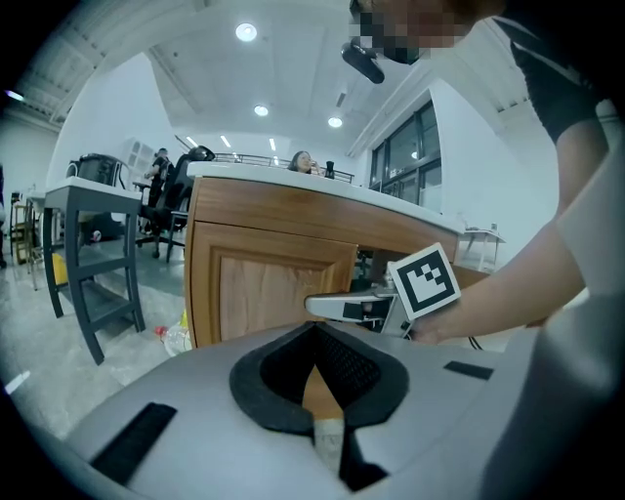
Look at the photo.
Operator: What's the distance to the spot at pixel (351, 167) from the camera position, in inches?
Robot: Somewhere near 232.8 in.
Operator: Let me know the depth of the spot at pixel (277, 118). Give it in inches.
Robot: Maybe 179.7 in.
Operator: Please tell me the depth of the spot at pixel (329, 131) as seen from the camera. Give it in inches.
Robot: 196.3 in, roughly.
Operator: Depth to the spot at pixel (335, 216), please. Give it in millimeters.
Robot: About 233 mm from the camera.
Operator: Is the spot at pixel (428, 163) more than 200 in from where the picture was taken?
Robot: Nope
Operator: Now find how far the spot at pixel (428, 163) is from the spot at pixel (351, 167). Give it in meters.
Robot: Looks like 3.827 m.
